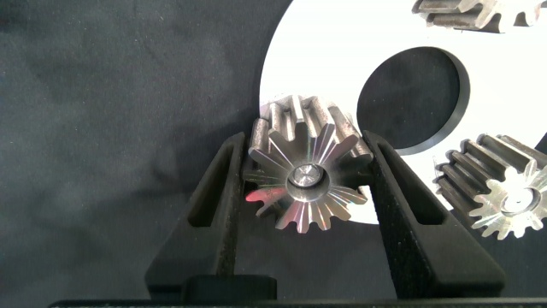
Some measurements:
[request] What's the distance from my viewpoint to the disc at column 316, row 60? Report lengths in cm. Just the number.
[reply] 11.5
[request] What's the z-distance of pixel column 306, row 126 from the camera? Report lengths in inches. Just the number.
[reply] 3.8
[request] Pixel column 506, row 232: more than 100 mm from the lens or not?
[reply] yes
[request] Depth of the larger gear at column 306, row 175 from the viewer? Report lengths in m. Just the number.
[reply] 0.108
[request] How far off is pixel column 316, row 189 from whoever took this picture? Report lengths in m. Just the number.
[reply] 0.109
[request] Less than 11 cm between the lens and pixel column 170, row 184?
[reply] no
